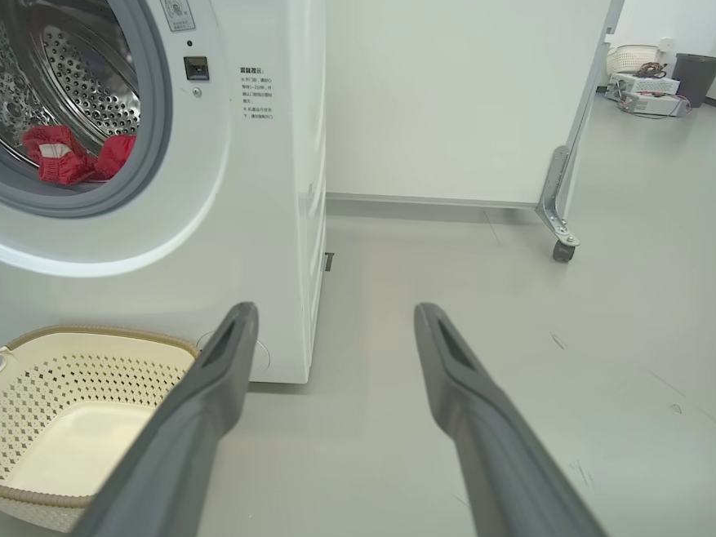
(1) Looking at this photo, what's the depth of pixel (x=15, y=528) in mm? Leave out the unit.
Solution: 408
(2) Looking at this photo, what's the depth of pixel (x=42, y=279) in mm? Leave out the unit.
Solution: 480
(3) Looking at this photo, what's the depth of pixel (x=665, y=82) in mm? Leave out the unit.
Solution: 2867
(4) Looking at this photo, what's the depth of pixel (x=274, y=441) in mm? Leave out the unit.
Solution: 548
